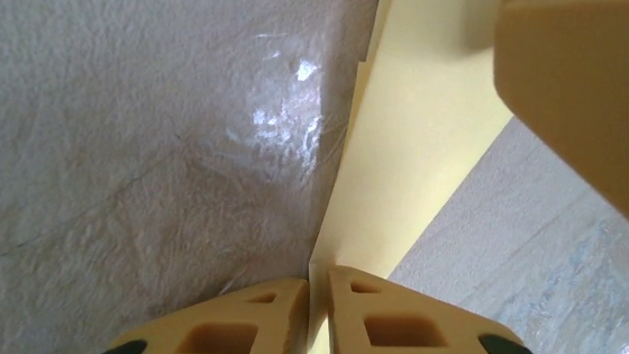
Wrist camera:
Which side would I find the paper at (431, 115) on relative to my fingers, left or right? -> Right.
wrist view, how much up or down to line the jaws with the paper at (431, 115)? -> Up 36 mm.
